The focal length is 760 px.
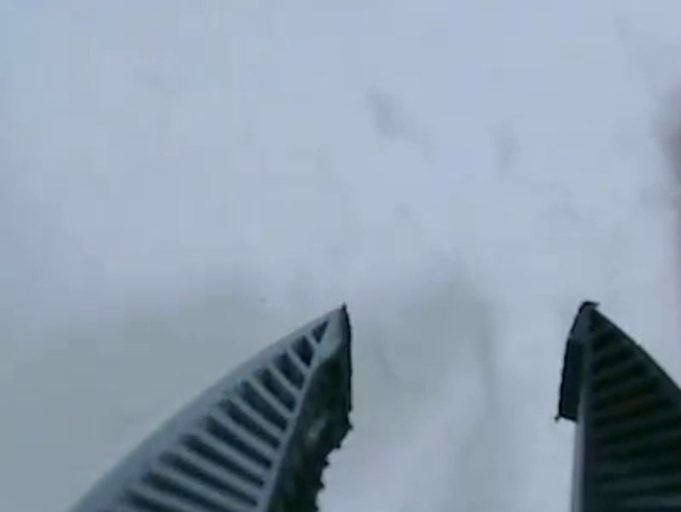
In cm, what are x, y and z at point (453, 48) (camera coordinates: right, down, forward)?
(2.3, -4.2, 15.1)

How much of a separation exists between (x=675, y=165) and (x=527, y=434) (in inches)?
2.33

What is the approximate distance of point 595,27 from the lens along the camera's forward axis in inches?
5.83

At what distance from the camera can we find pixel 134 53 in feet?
0.52

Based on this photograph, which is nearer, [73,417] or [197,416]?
[197,416]

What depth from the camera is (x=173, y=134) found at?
0.509 ft

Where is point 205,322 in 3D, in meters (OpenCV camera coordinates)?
(-0.026, 0.013, 0.152)

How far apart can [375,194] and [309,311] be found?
2.6cm

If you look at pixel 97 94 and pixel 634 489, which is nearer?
pixel 634 489

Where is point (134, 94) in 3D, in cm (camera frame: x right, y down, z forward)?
(-4.2, -3.3, 15.6)

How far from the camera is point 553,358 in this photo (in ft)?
0.47

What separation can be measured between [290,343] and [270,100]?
60mm

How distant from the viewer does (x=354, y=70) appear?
0.15 m

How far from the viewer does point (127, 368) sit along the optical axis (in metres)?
0.15

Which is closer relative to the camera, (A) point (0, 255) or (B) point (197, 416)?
(B) point (197, 416)

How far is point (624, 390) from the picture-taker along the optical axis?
105mm

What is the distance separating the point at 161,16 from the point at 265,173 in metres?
0.04

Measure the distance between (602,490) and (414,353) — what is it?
60mm

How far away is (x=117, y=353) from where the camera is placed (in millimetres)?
153

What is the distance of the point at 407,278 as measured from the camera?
14.9cm

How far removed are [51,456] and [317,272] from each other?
0.200ft
